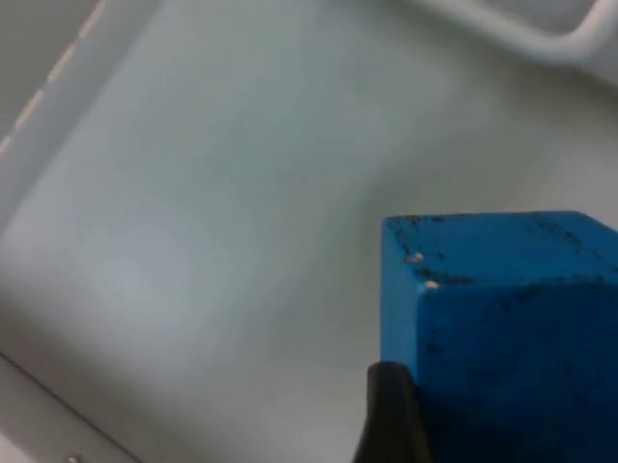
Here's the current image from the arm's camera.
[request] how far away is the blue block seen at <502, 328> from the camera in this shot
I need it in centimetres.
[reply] 10.4 cm
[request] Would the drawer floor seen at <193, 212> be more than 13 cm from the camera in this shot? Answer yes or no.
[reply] yes
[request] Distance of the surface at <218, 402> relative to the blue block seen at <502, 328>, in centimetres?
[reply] 14.1 cm
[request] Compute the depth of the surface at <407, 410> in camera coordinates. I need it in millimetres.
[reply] 97 mm
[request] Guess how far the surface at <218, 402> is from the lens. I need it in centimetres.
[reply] 22.0 cm
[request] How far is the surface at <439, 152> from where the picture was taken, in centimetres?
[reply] 22.3 cm
